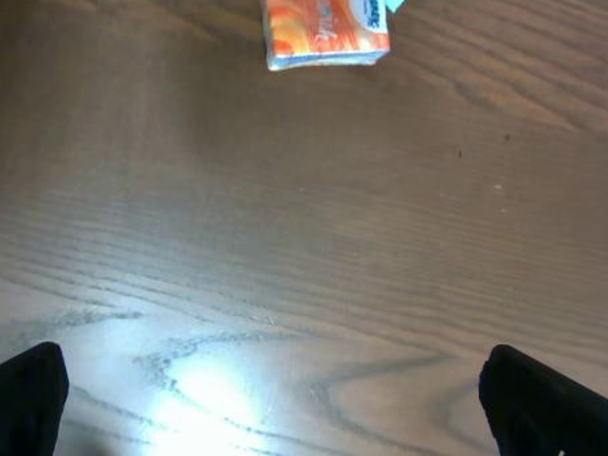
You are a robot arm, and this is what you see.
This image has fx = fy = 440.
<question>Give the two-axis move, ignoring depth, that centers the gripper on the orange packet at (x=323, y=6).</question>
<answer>31 mm right, 70 mm up</answer>
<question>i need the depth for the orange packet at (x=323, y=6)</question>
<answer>249 mm</answer>
